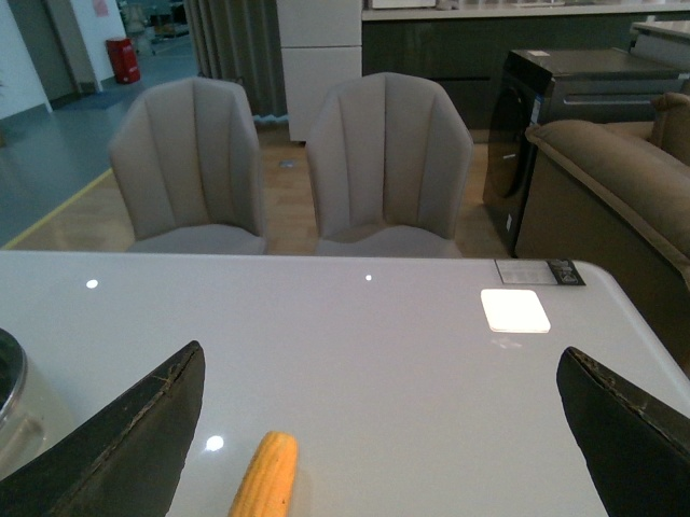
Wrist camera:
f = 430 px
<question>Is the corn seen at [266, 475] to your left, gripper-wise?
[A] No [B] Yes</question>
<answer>[B] Yes</answer>
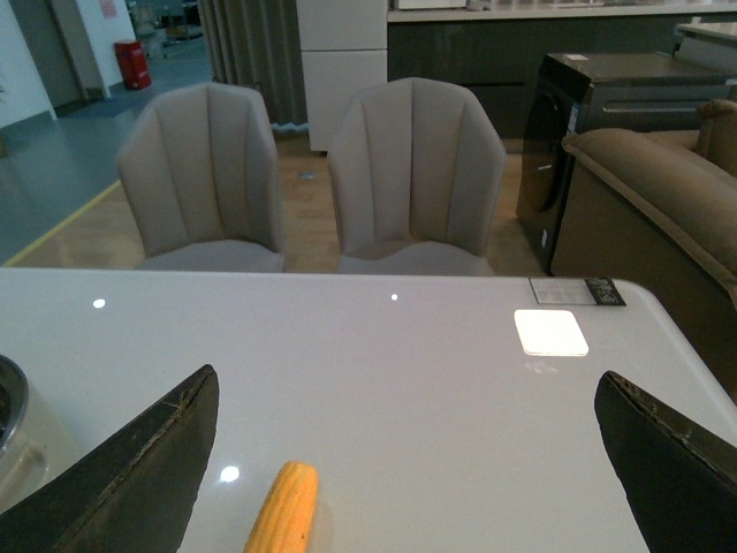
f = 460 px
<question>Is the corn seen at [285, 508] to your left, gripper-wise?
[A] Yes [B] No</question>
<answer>[A] Yes</answer>
